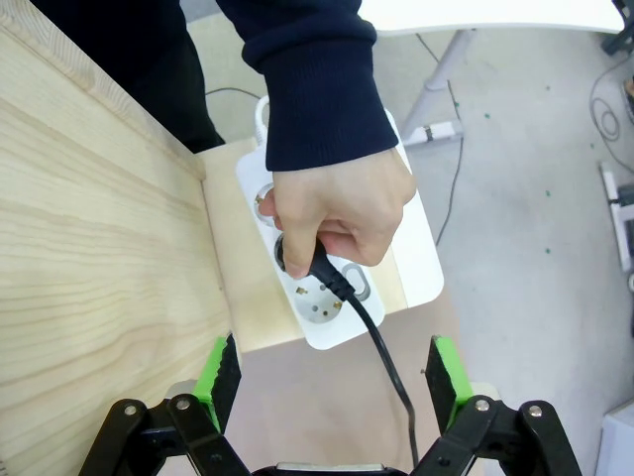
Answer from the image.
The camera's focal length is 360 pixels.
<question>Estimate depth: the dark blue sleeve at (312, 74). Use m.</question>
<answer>0.162 m</answer>
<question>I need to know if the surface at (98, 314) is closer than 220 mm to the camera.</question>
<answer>yes</answer>
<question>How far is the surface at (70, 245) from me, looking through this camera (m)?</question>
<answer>0.117 m</answer>
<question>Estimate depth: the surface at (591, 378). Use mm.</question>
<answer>1250 mm</answer>
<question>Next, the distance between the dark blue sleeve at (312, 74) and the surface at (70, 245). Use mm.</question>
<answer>133 mm</answer>
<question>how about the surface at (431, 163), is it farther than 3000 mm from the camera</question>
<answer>no</answer>
